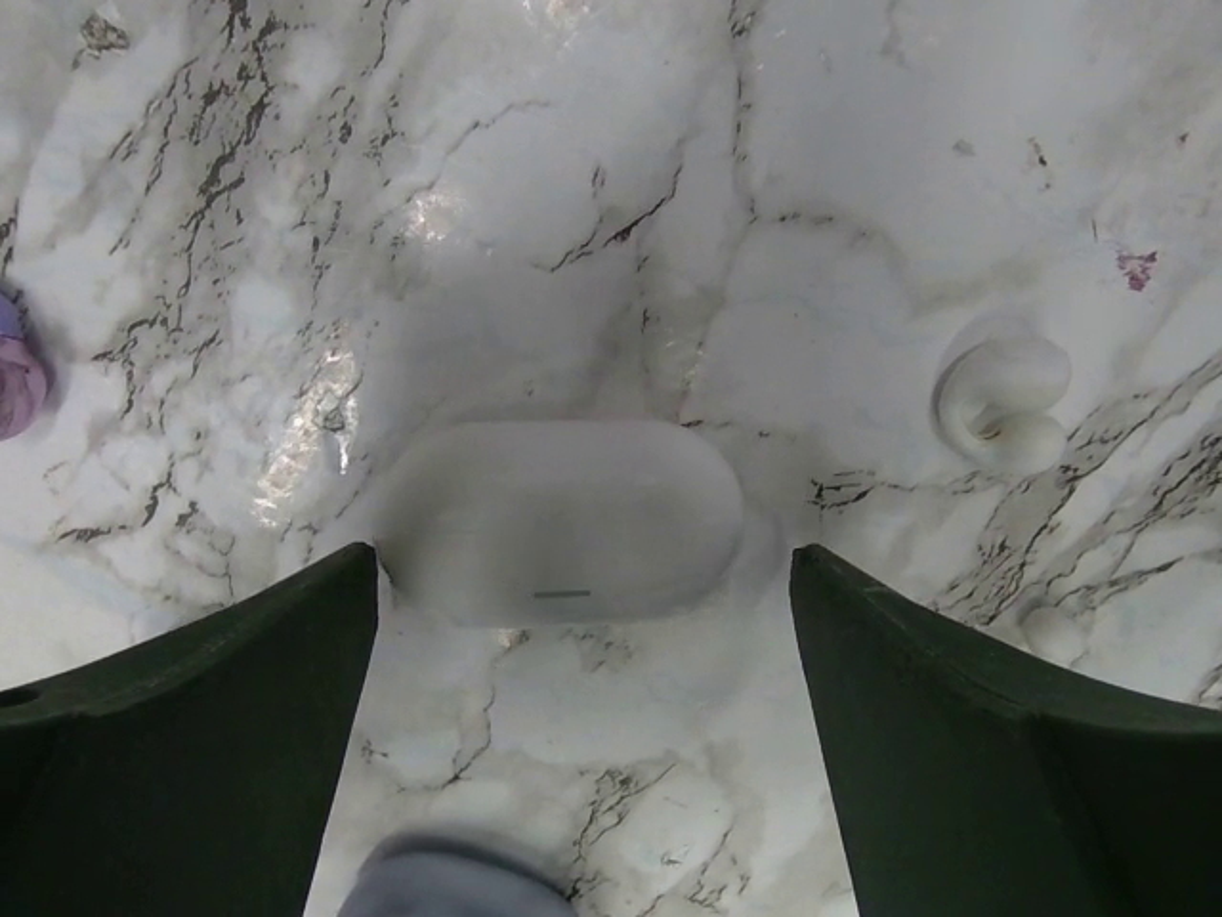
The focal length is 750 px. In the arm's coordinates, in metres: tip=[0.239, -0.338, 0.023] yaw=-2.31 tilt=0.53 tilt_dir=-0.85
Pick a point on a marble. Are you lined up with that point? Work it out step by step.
Marble: at (312, 234)
Spot straight below the gripper: (584, 561)
Gap right in the image ≈ -0.046 m
Gap up in the image ≈ 0.062 m
Image right, in the arm's axes = (cos(yaw), sin(yaw)) = (cos(-2.31), sin(-2.31)) = (-0.674, -0.739)
Image up, in the arm's axes = (-sin(yaw), cos(yaw)) = (0.739, -0.674)
Move = gap right * image right + gap up * image up = -0.046 * (-0.674, -0.739) + 0.062 * (0.739, -0.674) = (0.077, -0.008) m
Goal = tip + move = (0.239, -0.338) + (0.077, -0.008) = (0.316, -0.346) m
Length of the move = sqrt(0.077^2 + (-0.008)^2) = 0.077 m
Lined up (within 0.02 m)? 0.077 >= 0.02, so no
